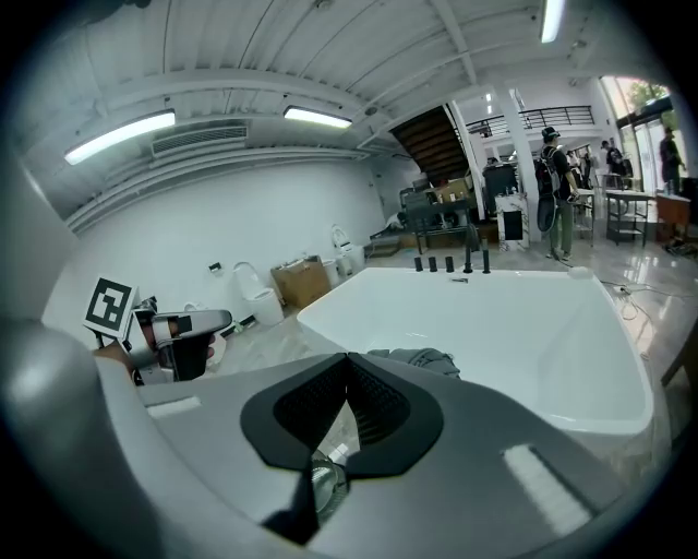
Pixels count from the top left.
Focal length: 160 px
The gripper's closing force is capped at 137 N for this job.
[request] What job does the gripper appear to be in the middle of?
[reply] It seems to be working at the bathtub, perhaps handling something in or near it, but the exact task isn't clear.
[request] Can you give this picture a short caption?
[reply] Gripper view of a bathroom fixture showroom or workshop
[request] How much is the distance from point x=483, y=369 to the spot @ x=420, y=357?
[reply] Somewhere around 0.62 meters.
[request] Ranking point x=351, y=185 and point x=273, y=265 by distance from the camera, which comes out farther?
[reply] Point x=351, y=185, it's more distant.
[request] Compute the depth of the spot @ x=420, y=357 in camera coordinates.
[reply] About 0.39 meters from the camera.
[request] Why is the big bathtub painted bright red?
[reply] The bathtub isn't red; it is white.
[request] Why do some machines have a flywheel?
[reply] A flywheel stores rotational energy and helps keep the machine's speed steady.
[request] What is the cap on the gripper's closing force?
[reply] 137 N
